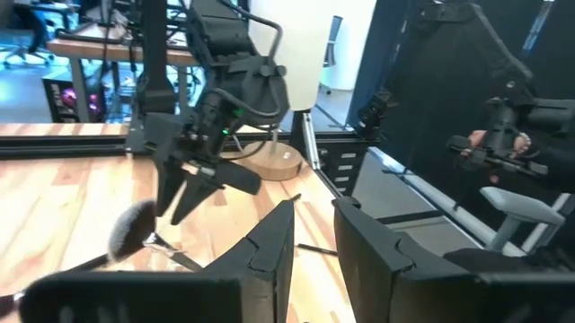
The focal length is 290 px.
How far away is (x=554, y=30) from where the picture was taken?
1599 mm

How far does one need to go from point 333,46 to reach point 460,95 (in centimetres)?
247.1

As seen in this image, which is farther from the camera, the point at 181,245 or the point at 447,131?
the point at 447,131

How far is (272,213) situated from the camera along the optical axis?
9.2cm

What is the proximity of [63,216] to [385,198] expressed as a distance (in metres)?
2.14

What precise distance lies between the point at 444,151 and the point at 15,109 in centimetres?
369.9

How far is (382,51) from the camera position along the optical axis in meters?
2.74

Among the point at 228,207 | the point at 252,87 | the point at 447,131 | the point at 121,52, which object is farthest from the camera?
the point at 447,131

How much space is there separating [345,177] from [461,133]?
165.3 centimetres

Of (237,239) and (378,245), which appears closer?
(378,245)

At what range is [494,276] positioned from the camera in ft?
0.12

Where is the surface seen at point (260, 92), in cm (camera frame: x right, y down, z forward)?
(-3.3, -8.0, 32.4)

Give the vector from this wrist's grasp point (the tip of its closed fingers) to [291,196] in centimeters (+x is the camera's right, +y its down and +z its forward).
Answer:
(-0.5, 5.0, 52.2)

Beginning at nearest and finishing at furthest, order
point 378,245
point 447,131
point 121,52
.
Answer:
point 378,245, point 121,52, point 447,131

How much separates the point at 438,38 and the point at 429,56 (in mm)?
140

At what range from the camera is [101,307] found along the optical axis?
36 millimetres

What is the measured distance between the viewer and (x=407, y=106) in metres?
2.56

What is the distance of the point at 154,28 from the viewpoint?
21.53 inches

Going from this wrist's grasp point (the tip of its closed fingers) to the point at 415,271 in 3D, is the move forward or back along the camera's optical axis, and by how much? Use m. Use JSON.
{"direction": "back", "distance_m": 0.052}

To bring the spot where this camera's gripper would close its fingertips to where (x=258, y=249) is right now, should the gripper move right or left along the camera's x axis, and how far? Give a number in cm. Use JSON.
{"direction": "left", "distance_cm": 1.7}

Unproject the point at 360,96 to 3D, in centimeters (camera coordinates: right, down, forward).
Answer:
(75.9, -72.2, 309.5)

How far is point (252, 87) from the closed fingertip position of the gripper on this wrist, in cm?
24.3

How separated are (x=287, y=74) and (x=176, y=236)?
0.35 metres

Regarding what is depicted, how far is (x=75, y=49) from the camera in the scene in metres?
1.57

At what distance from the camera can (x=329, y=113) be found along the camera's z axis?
3.66 meters

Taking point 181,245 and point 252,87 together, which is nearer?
point 252,87

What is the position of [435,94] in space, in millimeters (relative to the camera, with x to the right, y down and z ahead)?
(1157, -553, 2295)
